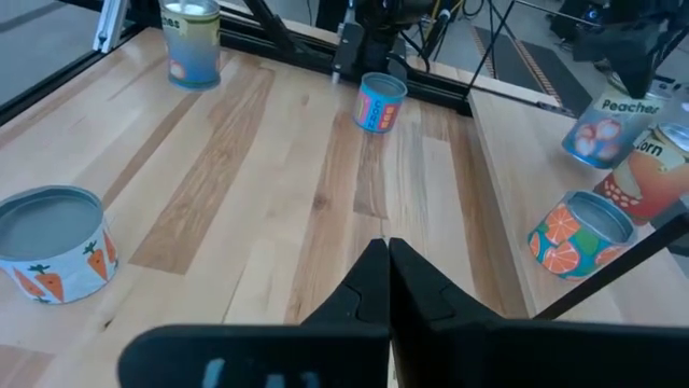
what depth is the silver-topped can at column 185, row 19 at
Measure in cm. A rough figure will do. Around 41 centimetres
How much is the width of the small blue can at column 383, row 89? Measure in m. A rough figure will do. Around 0.06 metres
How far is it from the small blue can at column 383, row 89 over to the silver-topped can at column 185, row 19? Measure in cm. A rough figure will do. Around 27 centimetres
